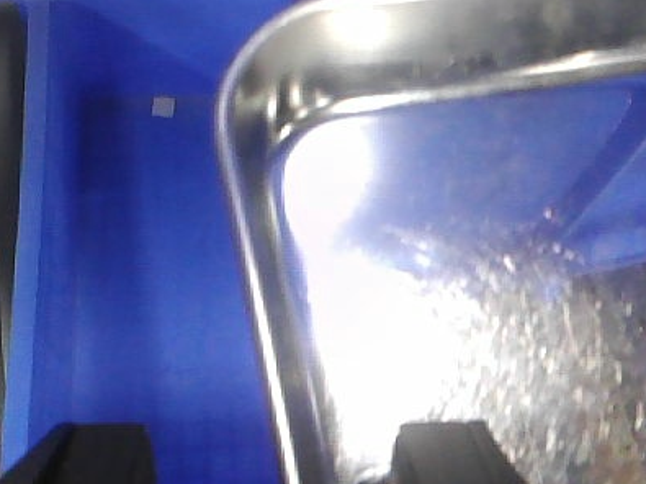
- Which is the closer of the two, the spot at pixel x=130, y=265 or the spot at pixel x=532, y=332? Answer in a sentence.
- Between the spot at pixel x=532, y=332 and the spot at pixel x=130, y=265, the nearer to the camera turns out to be the spot at pixel x=532, y=332.
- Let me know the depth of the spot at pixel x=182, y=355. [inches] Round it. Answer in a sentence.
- The distance from the camera to the spot at pixel x=182, y=355 comes out to 28 inches.
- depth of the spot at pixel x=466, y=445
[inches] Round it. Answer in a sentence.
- Measured from the camera, the spot at pixel x=466, y=445 is 4 inches away.
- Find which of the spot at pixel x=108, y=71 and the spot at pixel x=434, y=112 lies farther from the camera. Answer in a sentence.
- Of the spot at pixel x=108, y=71 and the spot at pixel x=434, y=112, the more distant from the viewpoint is the spot at pixel x=108, y=71.
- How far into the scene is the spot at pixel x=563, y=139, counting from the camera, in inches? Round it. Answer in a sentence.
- The range from the camera to the spot at pixel x=563, y=139 is 8 inches.
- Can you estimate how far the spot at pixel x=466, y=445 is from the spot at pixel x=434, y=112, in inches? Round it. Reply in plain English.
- Straight-line distance, the spot at pixel x=434, y=112 to the spot at pixel x=466, y=445: 4 inches.
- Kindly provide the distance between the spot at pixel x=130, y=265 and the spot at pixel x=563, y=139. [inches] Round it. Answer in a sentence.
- The straight-line distance between the spot at pixel x=130, y=265 and the spot at pixel x=563, y=139 is 23 inches.
